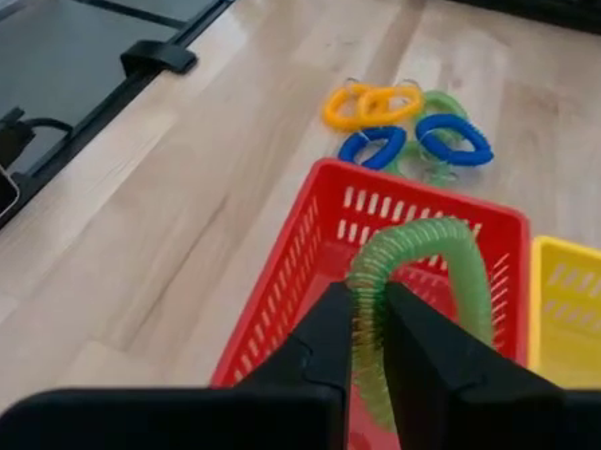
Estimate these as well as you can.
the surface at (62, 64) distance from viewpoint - 175.6 centimetres.
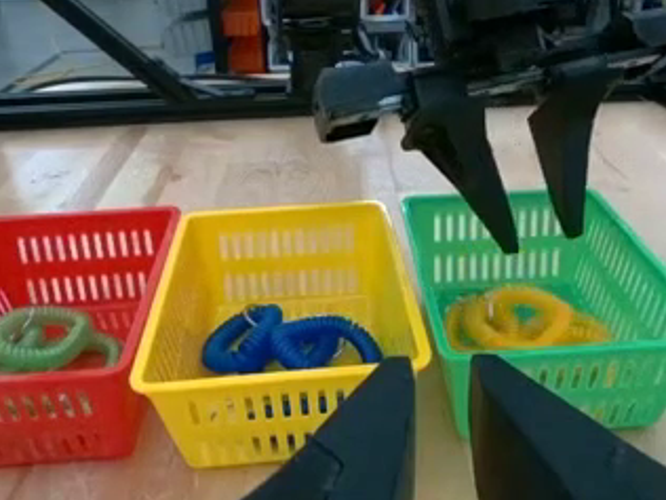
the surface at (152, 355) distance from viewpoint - 26.7 centimetres.
